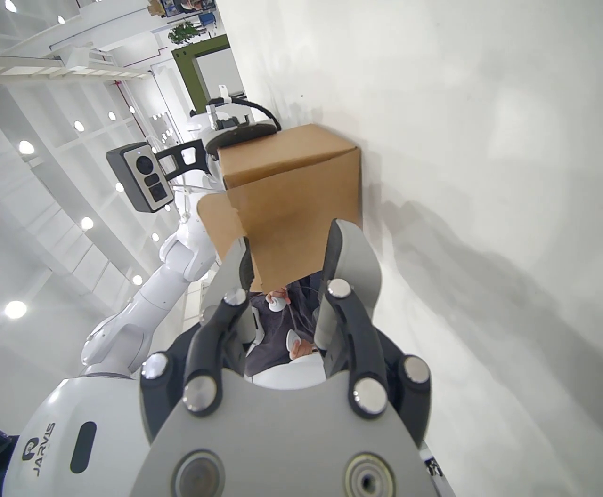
From the viewpoint of this photo, pixel (x=257, y=124) is 6.7 inches away.
Pixel (x=335, y=131) lies at roughly 5.9 inches from the camera.
The distance separating pixel (x=273, y=49) and pixel (x=90, y=189) is roughly 237.0 inches.
The Euclidean distance from pixel (x=61, y=58) to pixel (x=528, y=129) measures 281.3 inches.
